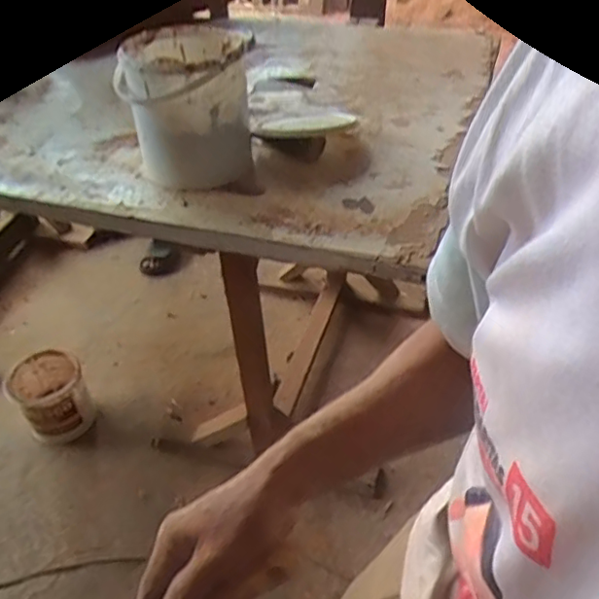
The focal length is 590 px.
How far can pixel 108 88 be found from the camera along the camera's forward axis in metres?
1.139

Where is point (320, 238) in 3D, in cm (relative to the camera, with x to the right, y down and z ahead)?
(2.8, -8.2, 79.9)

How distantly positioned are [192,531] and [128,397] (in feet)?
4.320

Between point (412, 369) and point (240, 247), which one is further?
point (240, 247)

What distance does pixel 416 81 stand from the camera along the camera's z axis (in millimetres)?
1158

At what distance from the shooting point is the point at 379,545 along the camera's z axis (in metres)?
1.364

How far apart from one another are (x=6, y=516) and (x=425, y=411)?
1.306 m

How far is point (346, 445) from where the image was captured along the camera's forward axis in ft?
1.487

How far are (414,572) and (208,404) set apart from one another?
118.9 centimetres

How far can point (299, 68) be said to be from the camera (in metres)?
1.301

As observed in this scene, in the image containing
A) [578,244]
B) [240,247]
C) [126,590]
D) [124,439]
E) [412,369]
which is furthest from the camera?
[124,439]

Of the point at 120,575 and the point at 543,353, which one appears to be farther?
the point at 120,575

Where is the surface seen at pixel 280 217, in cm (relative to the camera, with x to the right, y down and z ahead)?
(-2.7, -11.6, 83.3)

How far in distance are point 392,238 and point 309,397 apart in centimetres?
93.5

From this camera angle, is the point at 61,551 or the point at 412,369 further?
the point at 61,551

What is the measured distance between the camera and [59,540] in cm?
136.7

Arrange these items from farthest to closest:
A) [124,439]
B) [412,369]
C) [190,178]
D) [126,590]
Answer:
[124,439]
[126,590]
[190,178]
[412,369]

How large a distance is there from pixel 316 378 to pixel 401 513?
1.476 ft

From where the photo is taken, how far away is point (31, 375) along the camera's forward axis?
1.559m

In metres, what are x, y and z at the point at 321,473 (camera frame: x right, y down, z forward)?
(0.017, 0.131, 0.448)

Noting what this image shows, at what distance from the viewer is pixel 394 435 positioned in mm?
467

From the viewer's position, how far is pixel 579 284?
0.207m

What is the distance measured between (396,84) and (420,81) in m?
0.049
